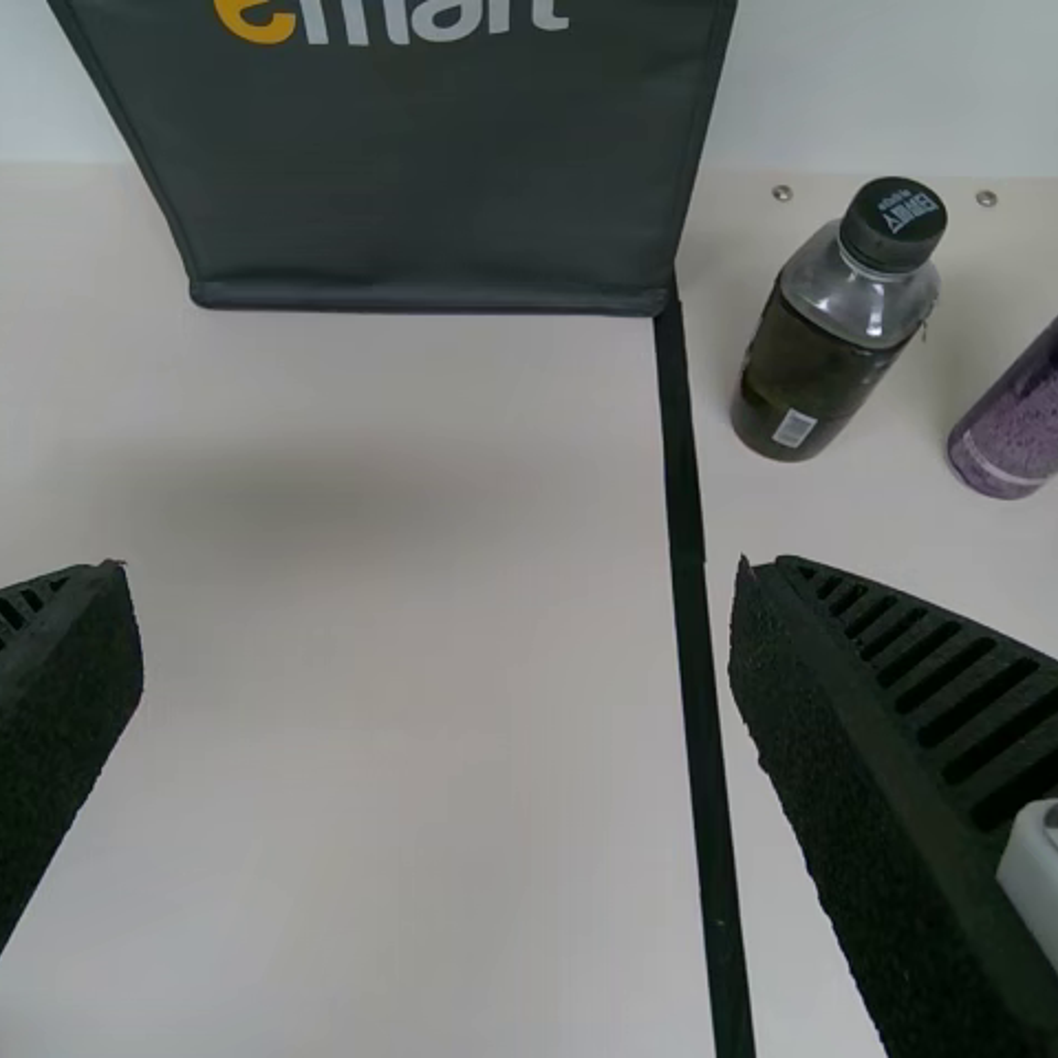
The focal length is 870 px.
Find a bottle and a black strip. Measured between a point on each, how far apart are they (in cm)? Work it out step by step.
Bottle: at (851, 298), depth ~ 38.5 cm
Black strip: at (728, 981), depth ~ 38.6 cm
Offset in the image plane ~ 31.2 cm
Depth offset = 38.6 - 38.5 = 0.1 cm
Straight-line distance = sqrt(offset in the image plane**2 + depth offset**2) = sqrt(31.2**2 + 0.1**2) = 31.2 cm
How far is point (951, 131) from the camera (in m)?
0.572
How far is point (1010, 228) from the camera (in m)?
0.584
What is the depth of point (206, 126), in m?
0.427
